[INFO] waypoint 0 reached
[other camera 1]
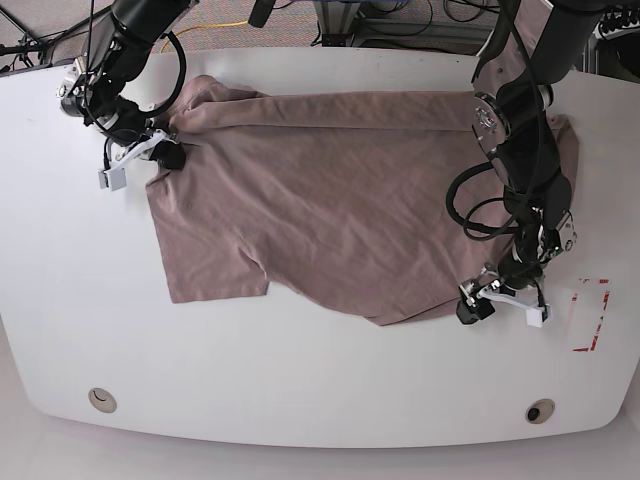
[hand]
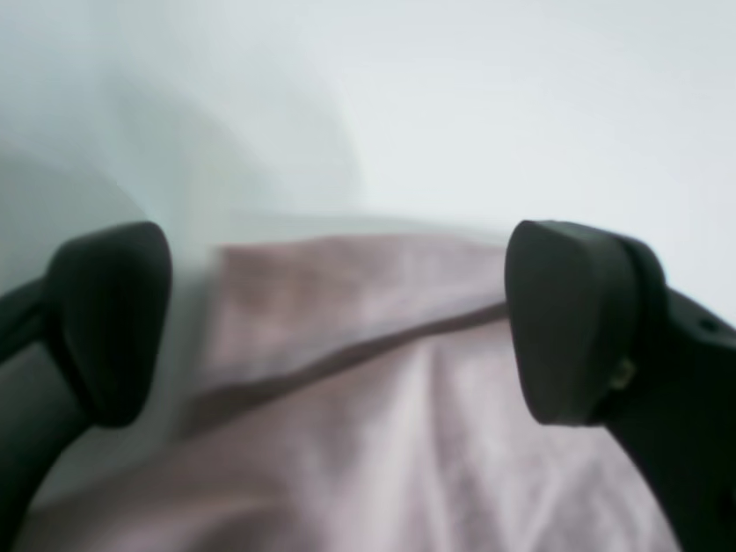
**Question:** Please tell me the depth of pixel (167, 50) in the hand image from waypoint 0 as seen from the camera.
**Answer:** About 5.2 in.

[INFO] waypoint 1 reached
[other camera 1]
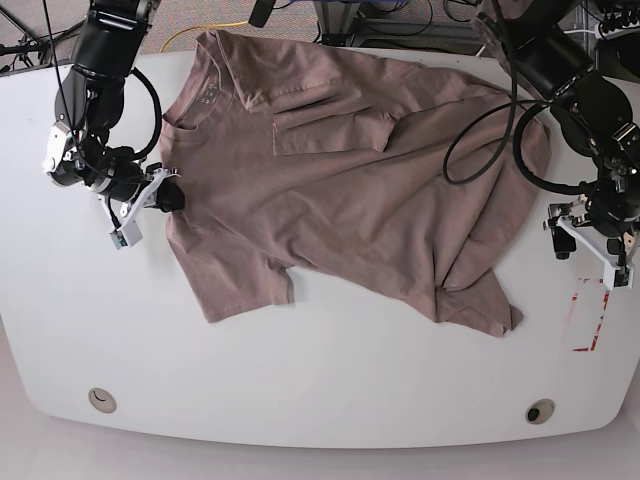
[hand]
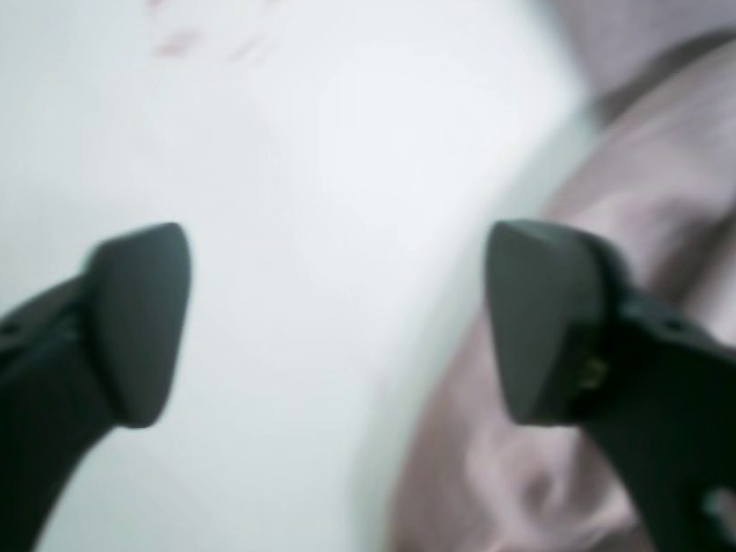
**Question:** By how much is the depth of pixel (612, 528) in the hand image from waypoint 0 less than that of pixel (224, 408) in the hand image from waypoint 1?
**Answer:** 3.2 in.

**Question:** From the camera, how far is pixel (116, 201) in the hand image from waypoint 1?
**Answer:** About 11.8 in.

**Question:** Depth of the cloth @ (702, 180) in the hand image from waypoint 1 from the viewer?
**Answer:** About 9.4 in.

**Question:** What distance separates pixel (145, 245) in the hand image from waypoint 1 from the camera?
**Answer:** About 3.5 in.

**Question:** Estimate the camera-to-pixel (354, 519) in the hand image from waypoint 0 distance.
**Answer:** About 5.4 in.

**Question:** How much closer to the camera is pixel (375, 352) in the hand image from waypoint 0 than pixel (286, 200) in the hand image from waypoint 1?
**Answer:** 5.1 in.

